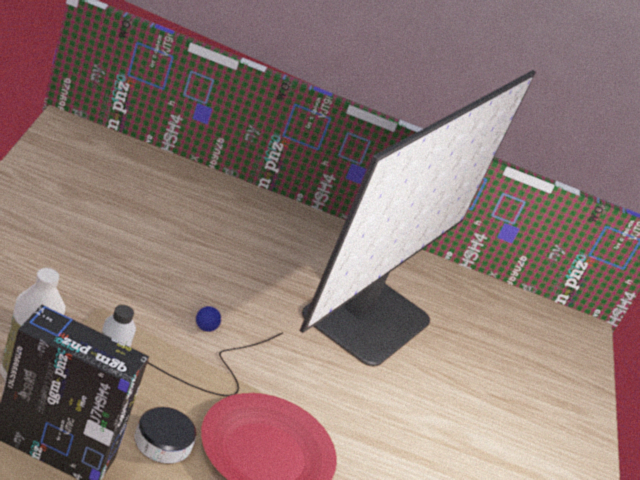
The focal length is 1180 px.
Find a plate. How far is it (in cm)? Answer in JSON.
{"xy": [267, 440], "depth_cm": 178.0}
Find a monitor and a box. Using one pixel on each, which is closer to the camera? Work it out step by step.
Monitor: pixel (404, 222), depth: about 193.6 cm
Box: pixel (69, 394), depth: about 153.4 cm
Compare the depths: 153.4 < 193.6
Closer to the camera: box
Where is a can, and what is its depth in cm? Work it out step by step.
Position in the image: (165, 434)
Edges: (137, 425), (192, 443)
Span in pixels = sqrt((192 - 137)^2 + (443 - 425)^2) = 58 px
Actual span: about 8.3 cm
Distance = focal length * actual span / span in pixels = 1180 * 8.3 / 58 = 168.9 cm
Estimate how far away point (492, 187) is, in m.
2.241
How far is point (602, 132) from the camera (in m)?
4.489
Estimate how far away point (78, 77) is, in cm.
227.4
